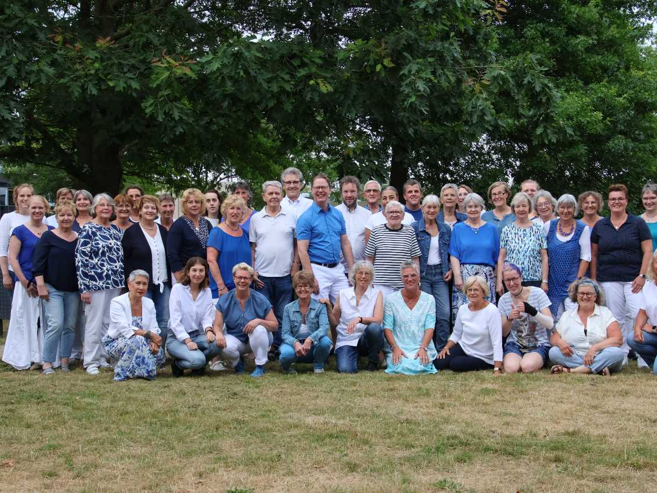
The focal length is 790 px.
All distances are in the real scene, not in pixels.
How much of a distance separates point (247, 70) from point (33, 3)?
3741 mm

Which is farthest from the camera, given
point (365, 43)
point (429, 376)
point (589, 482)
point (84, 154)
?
point (84, 154)

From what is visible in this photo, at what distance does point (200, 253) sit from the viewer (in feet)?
27.5

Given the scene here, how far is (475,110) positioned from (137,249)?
5.92 m

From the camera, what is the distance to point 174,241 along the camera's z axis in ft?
27.0

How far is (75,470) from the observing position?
14.6ft

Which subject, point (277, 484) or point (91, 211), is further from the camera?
point (91, 211)

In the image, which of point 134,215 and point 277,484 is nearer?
point 277,484

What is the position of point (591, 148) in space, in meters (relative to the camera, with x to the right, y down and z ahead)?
(6.02, -2.25, 18.03)

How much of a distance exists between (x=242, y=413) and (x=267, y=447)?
3.19ft

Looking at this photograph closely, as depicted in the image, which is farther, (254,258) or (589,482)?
(254,258)

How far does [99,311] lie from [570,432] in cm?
489

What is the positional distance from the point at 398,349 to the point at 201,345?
1911mm

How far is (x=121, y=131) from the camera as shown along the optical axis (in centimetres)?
1281

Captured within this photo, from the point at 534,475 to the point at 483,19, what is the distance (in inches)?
458

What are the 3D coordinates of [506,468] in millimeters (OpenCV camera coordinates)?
(996, 1242, 4416)

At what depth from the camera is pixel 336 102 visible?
37.8 ft

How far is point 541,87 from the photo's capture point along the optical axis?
13.0 meters

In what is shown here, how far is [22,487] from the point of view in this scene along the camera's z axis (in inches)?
166

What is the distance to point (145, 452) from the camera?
4.79 meters

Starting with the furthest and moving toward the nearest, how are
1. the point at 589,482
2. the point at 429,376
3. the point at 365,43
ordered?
the point at 365,43 → the point at 429,376 → the point at 589,482

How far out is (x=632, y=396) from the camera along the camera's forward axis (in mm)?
6323

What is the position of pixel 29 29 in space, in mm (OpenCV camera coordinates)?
(-4262, -3095, 11363)
